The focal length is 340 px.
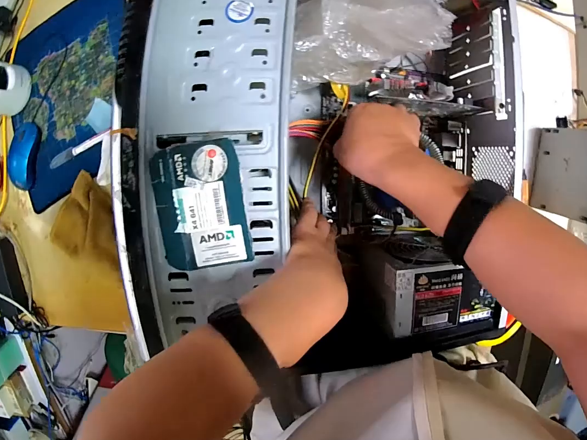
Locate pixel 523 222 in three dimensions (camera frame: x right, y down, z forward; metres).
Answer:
(0.154, 0.001, 0.191)

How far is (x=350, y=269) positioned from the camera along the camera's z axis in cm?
38.4

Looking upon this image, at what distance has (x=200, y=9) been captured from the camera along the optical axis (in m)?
0.249

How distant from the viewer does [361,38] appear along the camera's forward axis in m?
0.276

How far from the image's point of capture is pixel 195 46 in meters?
0.256

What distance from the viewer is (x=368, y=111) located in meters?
0.298

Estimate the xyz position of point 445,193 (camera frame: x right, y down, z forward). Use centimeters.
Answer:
(10.5, -1.9, 21.8)

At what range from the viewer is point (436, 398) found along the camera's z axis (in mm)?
187

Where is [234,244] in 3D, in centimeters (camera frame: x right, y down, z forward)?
(-5.1, 2.1, 28.8)

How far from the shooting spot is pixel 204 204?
0.921 feet

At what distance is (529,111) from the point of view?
1.515 feet

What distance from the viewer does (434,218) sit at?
227mm
